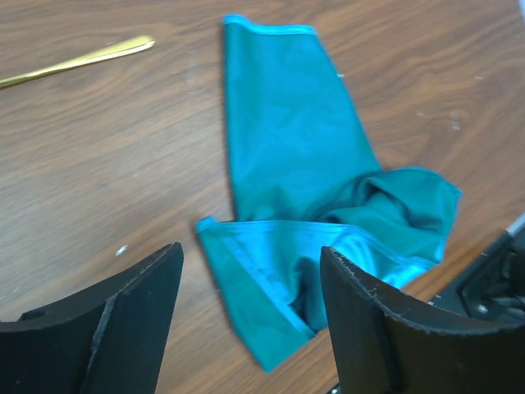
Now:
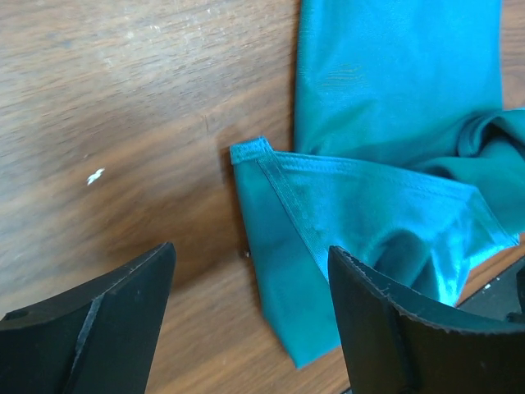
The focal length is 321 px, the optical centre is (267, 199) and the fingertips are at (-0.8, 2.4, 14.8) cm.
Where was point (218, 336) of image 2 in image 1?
[206, 351]
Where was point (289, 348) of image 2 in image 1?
[259, 359]
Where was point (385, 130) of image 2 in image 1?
[293, 199]
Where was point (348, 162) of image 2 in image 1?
[270, 222]
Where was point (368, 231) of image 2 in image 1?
[289, 263]
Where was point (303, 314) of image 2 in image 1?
[262, 330]
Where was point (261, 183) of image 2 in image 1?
[216, 243]
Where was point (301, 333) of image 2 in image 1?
[263, 344]
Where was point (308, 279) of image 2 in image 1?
[260, 303]
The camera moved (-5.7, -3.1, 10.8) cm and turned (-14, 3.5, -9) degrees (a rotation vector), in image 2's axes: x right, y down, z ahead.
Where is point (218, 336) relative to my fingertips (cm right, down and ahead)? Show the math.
Same point in image 1: (206, 351)
Lens distortion: small
Corrected for the turn = (206, 351) rotated by (14, -3.5, 9) degrees = (175, 253)
Parallax in y = 253 - 336 = -83 px
Pixels from centre = 253 - 199 = 54 px
Depth = (focal length * move down - pixels from centre * move ahead) / parallax = (321 * (-3.1) - 54 * 10.8) / (-83) = (-995.1 - 583.2) / (-83) = -1578.3 / (-83) = 19.0 cm
Right of the camera = (x - centre x) * depth / focal length = (218 - 267) * 19.0 / 321 = -2.9 cm
Down from the camera = (y - centre y) * depth / focal length = (336 - 199) * 19.0 / 321 = 8.1 cm
Offset = (right, down, depth) - fingertips = (-2.9, 8.1, 19.0) - (-0.8, 2.4, 14.8) = (-2.1, 5.7, 4.2) cm
Between the fingers? no
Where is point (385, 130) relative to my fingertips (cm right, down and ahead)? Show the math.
Same point in image 1: (293, 199)
Lens distortion: small
Corrected for the turn = (293, 199) rotated by (14, -3.5, 9) degrees = (280, 122)
Parallax in x = 280 - 385 = -105 px
Pixels from centre = 280 - 267 = 13 px
Depth = (focal length * move right - pixels from centre * move ahead) / parallax = (321 * (-5.7) - 13 * 10.8) / (-105) = (-1829.7 - 140.4) / (-105) = -1970.1 / (-105) = 18.8 cm
Right of the camera = (x - centre x) * depth / focal length = (385 - 267) * 18.8 / 321 = 6.9 cm
Down from the camera = (y - centre y) * depth / focal length = (130 - 199) * 18.8 / 321 = -4.0 cm
Offset = (right, down, depth) - fingertips = (6.9, -4.0, 18.8) - (-0.8, 2.4, 14.8) = (7.7, -6.4, 4.0) cm
Between the fingers? no
